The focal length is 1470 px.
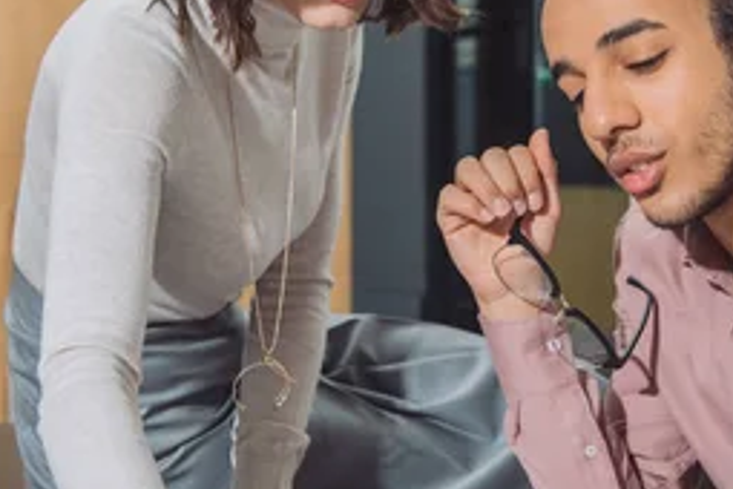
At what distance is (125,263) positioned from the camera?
1057mm

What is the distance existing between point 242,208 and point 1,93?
127 inches

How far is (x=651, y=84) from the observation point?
1061 millimetres

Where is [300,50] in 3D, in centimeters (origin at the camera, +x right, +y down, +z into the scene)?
(-6, -19, 145)

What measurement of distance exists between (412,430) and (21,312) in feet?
1.61

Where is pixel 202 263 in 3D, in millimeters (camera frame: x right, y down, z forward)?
(-155, 18, 1412)

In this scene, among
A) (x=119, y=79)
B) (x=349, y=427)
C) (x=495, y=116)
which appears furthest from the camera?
(x=495, y=116)

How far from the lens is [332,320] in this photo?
65.7 inches

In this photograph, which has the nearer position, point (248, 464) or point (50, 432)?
point (50, 432)

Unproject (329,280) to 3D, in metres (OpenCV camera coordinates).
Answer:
(-0.04, 0.04, 1.52)

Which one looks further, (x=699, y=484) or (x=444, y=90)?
(x=444, y=90)

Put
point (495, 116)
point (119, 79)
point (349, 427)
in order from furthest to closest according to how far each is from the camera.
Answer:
1. point (495, 116)
2. point (349, 427)
3. point (119, 79)

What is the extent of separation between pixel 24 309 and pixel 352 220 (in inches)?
118

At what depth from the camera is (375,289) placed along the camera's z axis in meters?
4.88

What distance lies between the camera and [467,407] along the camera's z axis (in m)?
1.39

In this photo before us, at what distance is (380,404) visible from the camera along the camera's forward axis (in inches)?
56.9

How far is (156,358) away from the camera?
148 centimetres

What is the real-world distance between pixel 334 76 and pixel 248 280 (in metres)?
0.24

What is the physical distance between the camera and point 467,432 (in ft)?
4.48

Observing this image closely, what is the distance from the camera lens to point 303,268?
4.94 ft

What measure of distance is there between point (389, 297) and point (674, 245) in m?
3.69

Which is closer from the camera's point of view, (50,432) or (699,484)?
(50,432)

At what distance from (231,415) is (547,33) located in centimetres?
58
